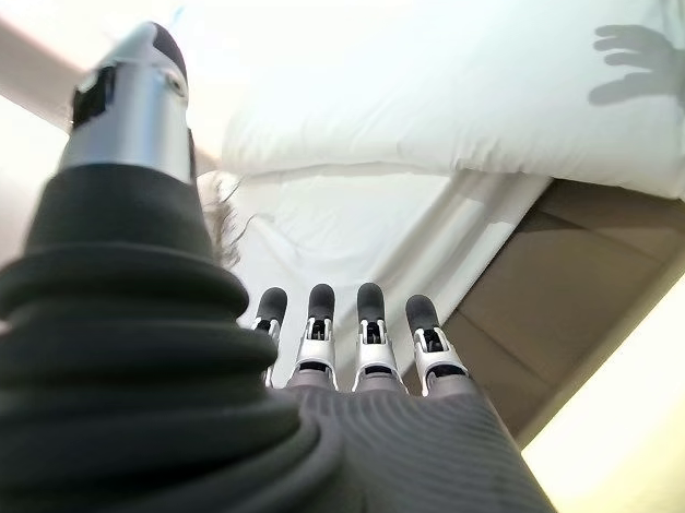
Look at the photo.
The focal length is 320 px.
> How far into the scene is the spot at (433, 262), counting from the camera in cm? Use a full sentence.
The spot at (433, 262) lies at roughly 55.8 centimetres from the camera.
> Depth estimate for the spot at (465, 274), please. Use cm. Use a full sentence.
The camera's distance to the spot at (465, 274) comes out to 57.5 centimetres.
> How much farther away does the spot at (60, 50) sit than the spot at (604, 467) in cm? Use a full sentence.
The extra depth of the spot at (60, 50) over the spot at (604, 467) is 177.3 centimetres.
